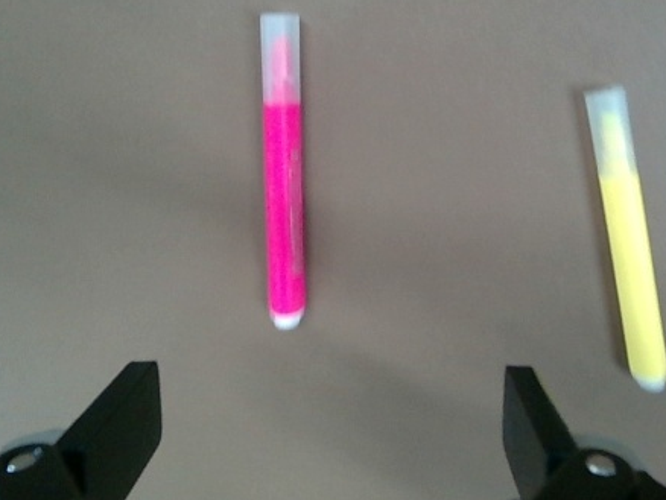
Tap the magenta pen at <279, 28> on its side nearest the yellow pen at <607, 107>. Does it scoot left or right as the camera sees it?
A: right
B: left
B
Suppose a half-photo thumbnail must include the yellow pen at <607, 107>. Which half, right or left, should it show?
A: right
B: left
A
